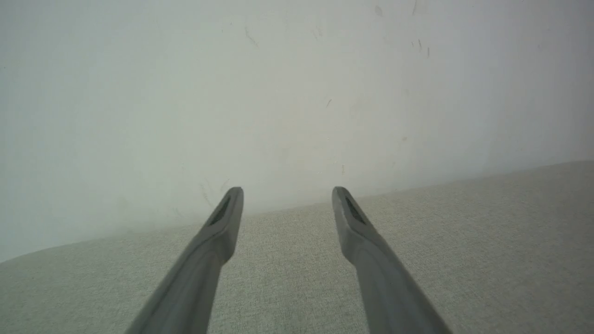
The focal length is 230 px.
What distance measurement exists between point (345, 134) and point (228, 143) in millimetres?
212

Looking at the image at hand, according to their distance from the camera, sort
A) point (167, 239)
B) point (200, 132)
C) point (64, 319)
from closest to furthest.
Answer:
point (64, 319) → point (167, 239) → point (200, 132)

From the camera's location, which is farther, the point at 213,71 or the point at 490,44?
the point at 490,44

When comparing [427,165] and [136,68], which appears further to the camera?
[427,165]

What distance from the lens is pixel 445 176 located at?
20.31 inches

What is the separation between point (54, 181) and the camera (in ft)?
1.154

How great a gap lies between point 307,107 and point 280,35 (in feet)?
0.386

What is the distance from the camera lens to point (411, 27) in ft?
1.226

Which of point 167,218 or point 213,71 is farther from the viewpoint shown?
point 167,218

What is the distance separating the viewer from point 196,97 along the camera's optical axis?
0.348 metres

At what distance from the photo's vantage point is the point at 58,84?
0.990 feet

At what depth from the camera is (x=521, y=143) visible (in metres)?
0.532

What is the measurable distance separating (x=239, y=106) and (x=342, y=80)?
17.8cm

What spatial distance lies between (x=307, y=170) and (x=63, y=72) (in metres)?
0.398

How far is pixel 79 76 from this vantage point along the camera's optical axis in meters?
0.304

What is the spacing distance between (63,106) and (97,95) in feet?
0.172

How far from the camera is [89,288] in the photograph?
228mm

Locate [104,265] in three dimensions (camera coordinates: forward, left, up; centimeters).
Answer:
(26.4, 22.9, -12.6)

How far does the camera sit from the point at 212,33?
31.9 cm

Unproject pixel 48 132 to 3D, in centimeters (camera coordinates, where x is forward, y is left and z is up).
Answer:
(32.2, 36.9, 4.2)

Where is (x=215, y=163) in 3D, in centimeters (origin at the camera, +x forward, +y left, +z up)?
(39.8, 13.9, -0.5)

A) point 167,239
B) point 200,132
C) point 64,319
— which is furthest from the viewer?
point 200,132

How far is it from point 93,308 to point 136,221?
0.233 metres
